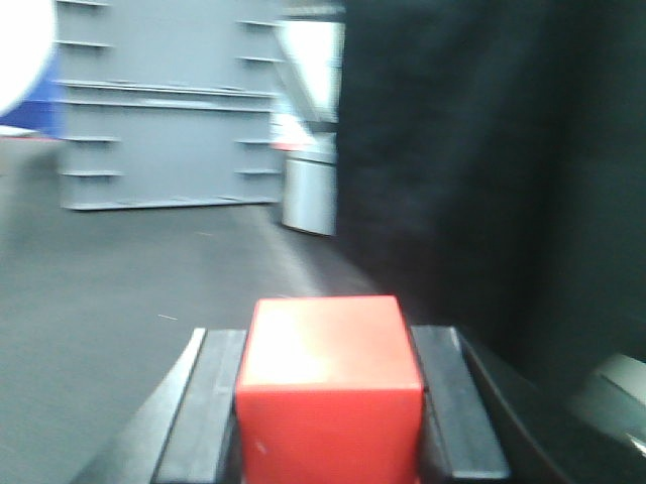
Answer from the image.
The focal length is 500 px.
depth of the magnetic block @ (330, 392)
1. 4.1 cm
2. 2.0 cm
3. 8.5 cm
3
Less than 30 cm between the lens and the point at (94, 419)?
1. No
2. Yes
1
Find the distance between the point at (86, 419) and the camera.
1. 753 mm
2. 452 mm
2
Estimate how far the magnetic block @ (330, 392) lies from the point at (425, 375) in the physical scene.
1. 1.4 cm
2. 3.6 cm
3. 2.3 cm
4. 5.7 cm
2
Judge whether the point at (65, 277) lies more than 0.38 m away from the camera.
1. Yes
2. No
1
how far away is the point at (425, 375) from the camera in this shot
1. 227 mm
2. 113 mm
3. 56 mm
2
